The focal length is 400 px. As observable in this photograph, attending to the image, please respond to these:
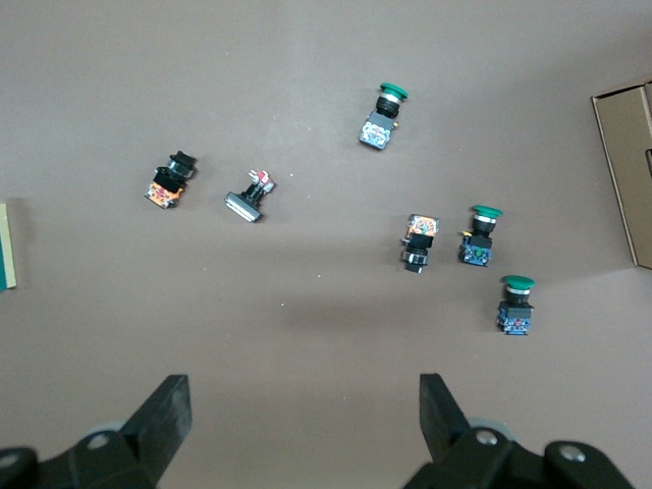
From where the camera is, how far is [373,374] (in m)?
0.583

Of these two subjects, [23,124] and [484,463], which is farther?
[23,124]

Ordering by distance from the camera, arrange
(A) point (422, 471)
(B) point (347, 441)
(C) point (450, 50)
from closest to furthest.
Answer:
(A) point (422, 471)
(C) point (450, 50)
(B) point (347, 441)

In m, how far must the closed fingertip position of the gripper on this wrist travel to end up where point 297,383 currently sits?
0.450

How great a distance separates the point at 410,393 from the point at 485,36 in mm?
505

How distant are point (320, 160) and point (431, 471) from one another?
1.568 feet

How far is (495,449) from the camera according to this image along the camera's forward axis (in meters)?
0.100

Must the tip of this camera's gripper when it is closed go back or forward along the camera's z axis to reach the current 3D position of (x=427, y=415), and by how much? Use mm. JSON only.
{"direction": "back", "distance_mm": 26}

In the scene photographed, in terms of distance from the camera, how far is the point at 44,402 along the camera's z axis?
0.602m

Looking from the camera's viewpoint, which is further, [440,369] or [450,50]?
[440,369]

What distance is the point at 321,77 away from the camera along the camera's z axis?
517 mm

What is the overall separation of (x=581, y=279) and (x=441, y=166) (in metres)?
0.257

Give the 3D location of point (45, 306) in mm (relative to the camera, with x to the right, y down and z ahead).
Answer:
(-419, 89, 577)

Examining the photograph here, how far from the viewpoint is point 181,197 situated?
0.546 meters

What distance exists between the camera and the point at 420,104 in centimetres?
52.0

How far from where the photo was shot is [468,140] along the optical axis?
0.525 m

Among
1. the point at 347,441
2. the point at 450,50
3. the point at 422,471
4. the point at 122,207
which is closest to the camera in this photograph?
the point at 422,471

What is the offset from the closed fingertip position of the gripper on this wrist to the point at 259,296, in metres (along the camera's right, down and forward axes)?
(-0.089, 0.013, 0.403)

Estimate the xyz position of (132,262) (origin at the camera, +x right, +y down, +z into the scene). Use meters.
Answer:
(-0.281, 0.023, 0.563)

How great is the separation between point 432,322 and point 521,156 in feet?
0.848

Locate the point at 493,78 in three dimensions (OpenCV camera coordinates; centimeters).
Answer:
(21.6, -21.9, 51.2)

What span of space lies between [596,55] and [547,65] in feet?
0.206

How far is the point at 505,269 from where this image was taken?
21.73 inches

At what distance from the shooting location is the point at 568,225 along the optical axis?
540mm

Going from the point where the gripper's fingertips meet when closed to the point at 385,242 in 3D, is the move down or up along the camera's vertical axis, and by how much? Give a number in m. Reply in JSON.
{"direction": "up", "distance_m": 0.064}

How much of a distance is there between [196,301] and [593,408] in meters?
0.610

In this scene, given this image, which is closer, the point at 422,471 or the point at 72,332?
the point at 422,471
